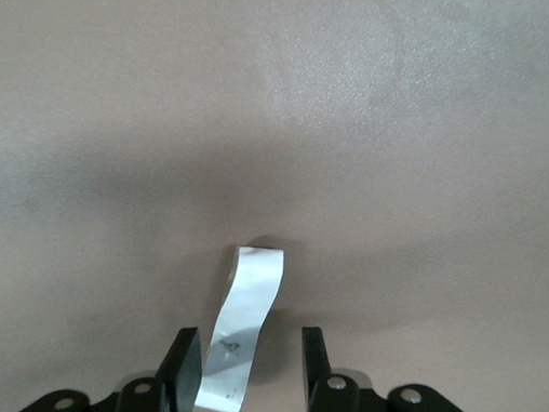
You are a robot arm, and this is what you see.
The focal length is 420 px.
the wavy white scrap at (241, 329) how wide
0.7 inches
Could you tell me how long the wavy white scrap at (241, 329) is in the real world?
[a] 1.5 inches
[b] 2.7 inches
[b]
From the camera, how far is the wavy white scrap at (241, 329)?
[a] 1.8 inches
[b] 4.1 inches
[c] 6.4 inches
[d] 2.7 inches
[c]
